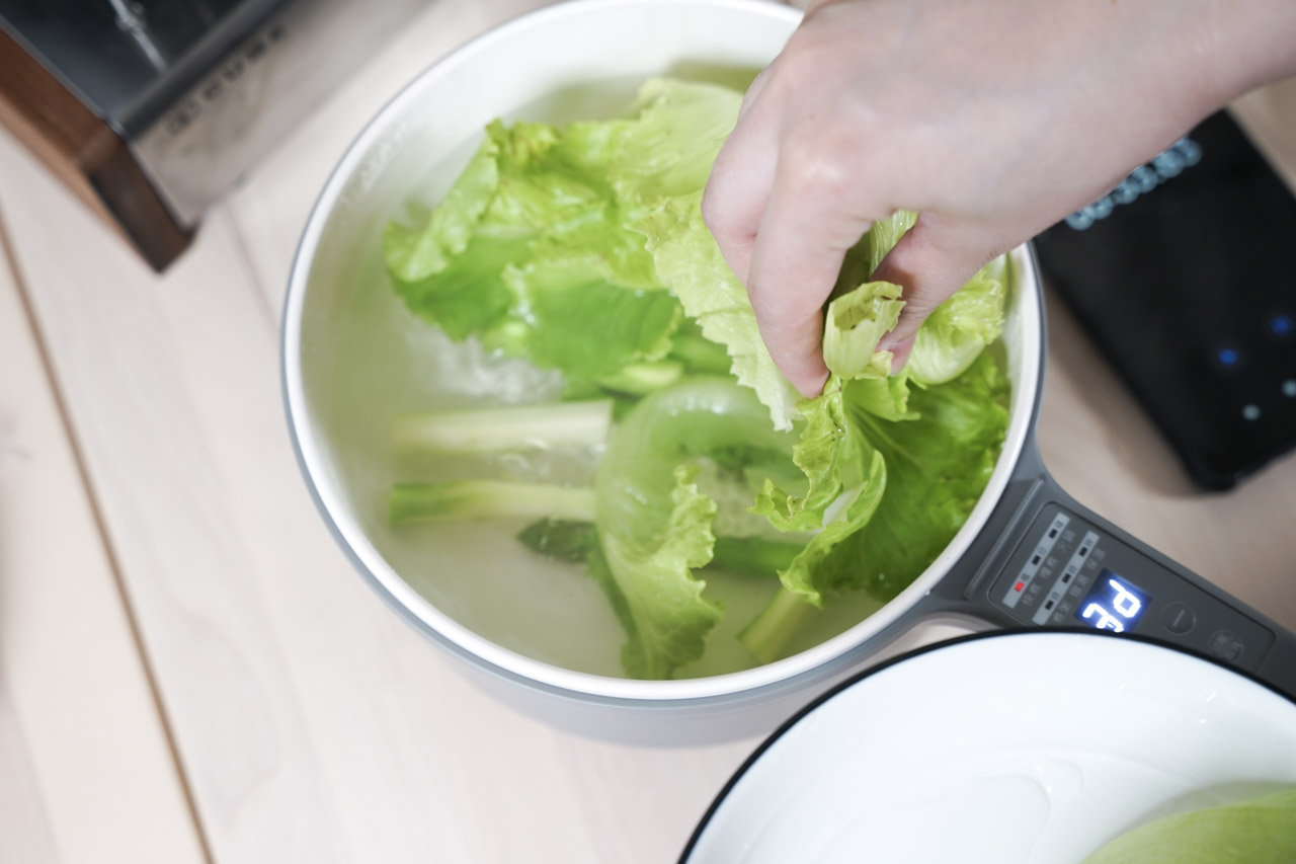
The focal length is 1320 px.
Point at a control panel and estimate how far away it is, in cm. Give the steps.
Location: (1119, 592)
Endpoints: (1013, 555), (1272, 643)
Apparent span = sqrt((1272 - 1013)**2 + (643 - 555)**2) = 274 px
Real span ~ 6.7 cm
Depth = focal length * real span / apparent span = 1320 * 6.7 / 274 = 32.3 cm
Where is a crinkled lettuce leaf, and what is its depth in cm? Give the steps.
Location: (563, 235)
Endpoints: (438, 326), (739, 97)
Apparent span = sqrt((739 - 438)**2 + (326 - 97)**2) = 378 px
Real span ~ 11.6 cm
Depth = focal length * real span / apparent span = 1320 * 11.6 / 378 = 40.5 cm
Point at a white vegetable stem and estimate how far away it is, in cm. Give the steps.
Location: (503, 428)
Endpoints: (392, 436), (610, 420)
Apparent span = sqrt((610 - 392)**2 + (436 - 420)**2) = 219 px
Real span ~ 6.9 cm
Depth = focal length * real span / apparent span = 1320 * 6.9 / 219 = 41.6 cm
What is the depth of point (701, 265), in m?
0.359
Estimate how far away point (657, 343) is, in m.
0.409
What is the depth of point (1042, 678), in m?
0.300
